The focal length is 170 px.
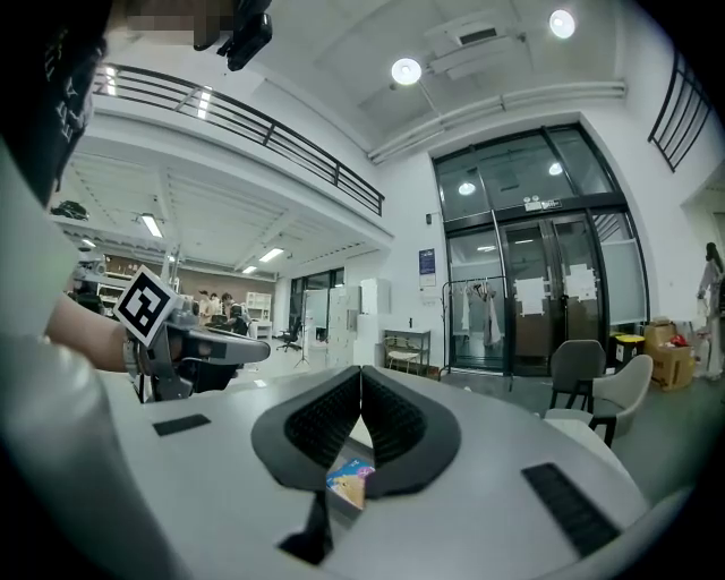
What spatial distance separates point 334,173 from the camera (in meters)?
2.644

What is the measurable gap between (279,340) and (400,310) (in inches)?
187.86

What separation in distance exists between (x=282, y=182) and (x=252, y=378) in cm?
317.8

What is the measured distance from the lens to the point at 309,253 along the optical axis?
444.4cm

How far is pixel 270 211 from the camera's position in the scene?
249.7cm

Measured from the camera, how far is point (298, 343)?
5221 millimetres

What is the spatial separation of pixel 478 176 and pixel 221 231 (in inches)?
210.42

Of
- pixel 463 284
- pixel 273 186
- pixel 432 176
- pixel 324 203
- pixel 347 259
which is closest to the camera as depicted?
pixel 273 186

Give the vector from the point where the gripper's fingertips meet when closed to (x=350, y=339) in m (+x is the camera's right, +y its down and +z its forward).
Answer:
(-0.240, 0.983, 3.091)

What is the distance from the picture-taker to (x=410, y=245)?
3.108 metres

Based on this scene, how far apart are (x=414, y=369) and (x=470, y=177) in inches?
145.60

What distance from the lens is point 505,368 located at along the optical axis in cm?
199.8

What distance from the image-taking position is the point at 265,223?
2.860m

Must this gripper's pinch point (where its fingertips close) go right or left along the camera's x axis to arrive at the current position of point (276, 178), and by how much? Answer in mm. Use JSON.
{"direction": "left", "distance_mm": 1025}

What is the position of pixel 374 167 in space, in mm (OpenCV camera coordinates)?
(273, -2957, 3781)

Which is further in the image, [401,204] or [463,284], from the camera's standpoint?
[401,204]

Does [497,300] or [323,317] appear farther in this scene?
[323,317]

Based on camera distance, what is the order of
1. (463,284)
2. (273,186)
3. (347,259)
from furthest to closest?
(347,259) > (463,284) > (273,186)

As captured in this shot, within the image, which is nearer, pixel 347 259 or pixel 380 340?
pixel 380 340

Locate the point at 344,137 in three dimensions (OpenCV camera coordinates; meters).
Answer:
(-0.418, -3.342, 3.155)

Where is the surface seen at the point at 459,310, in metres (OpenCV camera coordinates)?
(1.609, 0.430, 2.643)

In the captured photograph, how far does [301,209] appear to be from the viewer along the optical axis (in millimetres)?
2094

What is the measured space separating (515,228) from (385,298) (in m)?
2.558

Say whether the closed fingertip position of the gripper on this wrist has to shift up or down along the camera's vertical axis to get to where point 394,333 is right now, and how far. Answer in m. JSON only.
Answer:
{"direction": "down", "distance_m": 0.744}

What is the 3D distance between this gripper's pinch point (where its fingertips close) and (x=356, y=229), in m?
2.694

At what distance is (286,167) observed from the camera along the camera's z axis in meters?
1.707

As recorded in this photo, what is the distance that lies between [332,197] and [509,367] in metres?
3.600
